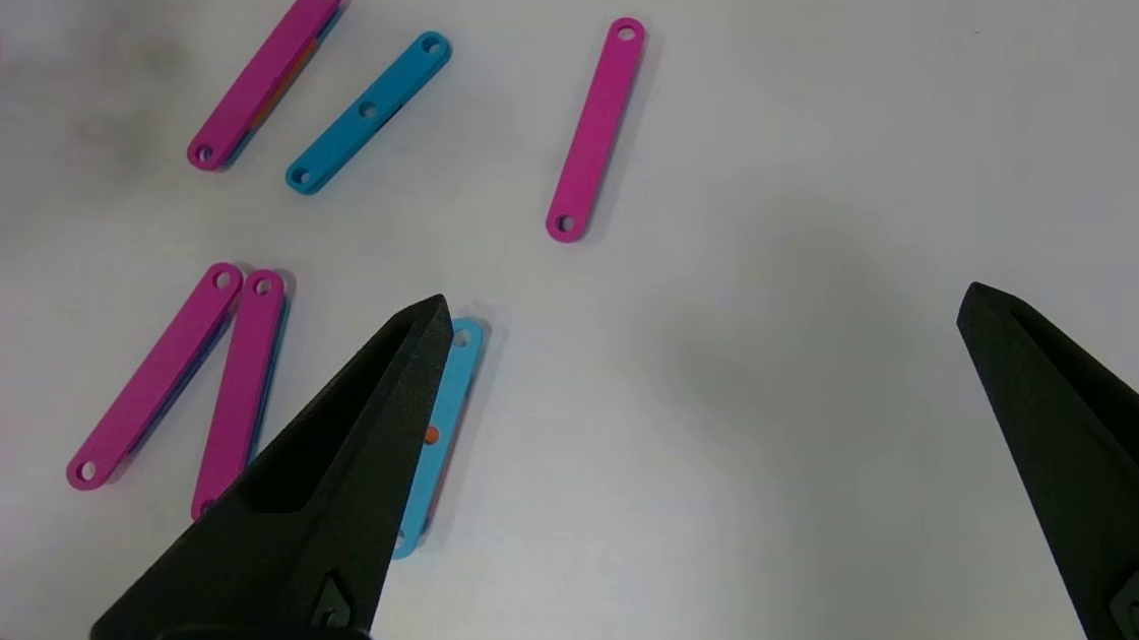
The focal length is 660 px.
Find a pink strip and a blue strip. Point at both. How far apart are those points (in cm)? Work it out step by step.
Pink strip: at (625, 41), depth ≈ 35.6 cm
Blue strip: at (467, 356), depth ≈ 32.8 cm
Gap in the image plane ≈ 18.6 cm
Depth gap = 35.6 - 32.8 = 2.8 cm
Total distance = √(gap in the image plane² + depth gap²) = √(18.6² + 2.8²) = 18.8 cm
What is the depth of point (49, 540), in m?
0.33
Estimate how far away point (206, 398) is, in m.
0.34
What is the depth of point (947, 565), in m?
0.31
